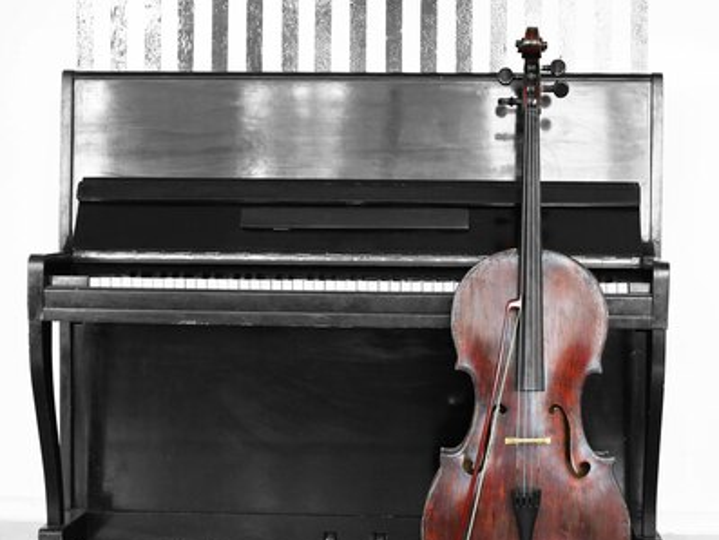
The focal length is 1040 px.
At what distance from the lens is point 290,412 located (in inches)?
108

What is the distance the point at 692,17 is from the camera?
2.91m

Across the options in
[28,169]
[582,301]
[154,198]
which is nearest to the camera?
[582,301]

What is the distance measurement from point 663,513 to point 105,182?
70.6 inches

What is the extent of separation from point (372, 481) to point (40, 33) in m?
1.62

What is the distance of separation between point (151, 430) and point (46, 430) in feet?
1.04

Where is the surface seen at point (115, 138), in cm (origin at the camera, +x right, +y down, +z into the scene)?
(-64, -35, 279)

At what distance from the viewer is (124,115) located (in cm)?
279

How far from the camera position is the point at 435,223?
2.50 meters

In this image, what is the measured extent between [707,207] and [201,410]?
152cm

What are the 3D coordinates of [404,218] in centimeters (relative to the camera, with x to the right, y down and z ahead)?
(11, -12, 251)

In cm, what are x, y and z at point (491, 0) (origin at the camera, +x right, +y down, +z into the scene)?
(38, -77, 296)

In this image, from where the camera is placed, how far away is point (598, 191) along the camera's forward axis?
8.44 ft

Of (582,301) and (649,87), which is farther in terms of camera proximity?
(649,87)

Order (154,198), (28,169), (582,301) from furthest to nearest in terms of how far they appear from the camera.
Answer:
(28,169) > (154,198) > (582,301)

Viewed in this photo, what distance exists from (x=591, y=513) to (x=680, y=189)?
116 centimetres

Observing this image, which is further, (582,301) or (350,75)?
(350,75)

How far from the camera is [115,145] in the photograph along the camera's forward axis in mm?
2785

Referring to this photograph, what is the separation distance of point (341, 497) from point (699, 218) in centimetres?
128

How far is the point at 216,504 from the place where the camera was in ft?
9.14

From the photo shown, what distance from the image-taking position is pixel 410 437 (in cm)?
271

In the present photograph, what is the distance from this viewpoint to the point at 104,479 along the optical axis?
2816mm
